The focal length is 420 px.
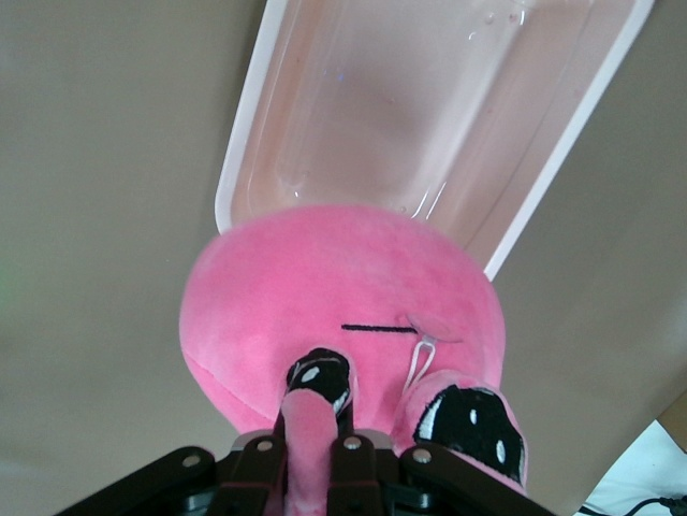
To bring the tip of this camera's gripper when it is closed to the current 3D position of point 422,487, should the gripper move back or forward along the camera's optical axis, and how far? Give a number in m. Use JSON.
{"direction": "back", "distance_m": 0.061}

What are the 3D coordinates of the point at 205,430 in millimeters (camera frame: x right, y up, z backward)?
(-207, -252, -610)

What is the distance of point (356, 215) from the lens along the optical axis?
9.26 inches

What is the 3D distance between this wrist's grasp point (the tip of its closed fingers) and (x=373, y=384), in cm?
2.5

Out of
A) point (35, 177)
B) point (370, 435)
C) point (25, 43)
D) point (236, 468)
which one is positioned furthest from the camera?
point (35, 177)

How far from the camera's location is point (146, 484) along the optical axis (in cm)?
9.9

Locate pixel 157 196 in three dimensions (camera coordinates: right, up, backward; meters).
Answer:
(-0.210, 0.070, -0.459)

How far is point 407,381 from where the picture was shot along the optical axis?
0.17 meters

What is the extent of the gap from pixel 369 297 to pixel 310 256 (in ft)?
0.12

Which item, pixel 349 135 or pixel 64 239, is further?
pixel 64 239

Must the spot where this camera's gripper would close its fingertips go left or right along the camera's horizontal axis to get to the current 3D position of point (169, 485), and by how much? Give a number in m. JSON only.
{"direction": "left", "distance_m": 0.032}

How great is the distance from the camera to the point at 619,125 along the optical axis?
43.4cm

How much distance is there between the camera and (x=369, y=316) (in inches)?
7.48

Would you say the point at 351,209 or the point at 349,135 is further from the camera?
the point at 349,135

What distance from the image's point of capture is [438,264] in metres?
0.22

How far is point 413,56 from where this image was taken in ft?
1.32

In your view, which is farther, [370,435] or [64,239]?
[64,239]

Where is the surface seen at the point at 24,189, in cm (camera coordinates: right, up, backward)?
(-35.5, 7.7, -45.3)

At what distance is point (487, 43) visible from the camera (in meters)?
0.40

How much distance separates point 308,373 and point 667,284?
55.5 cm

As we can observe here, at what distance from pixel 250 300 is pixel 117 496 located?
110 millimetres

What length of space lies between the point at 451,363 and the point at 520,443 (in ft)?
0.13

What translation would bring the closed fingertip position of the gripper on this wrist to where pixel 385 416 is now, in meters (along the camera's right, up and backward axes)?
(0.027, -0.004, -0.005)

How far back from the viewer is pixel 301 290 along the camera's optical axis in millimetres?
198

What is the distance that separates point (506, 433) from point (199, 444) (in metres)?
0.59

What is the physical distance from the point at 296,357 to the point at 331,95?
1.018 ft

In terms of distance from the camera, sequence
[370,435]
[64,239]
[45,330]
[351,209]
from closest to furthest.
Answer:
[370,435]
[351,209]
[64,239]
[45,330]
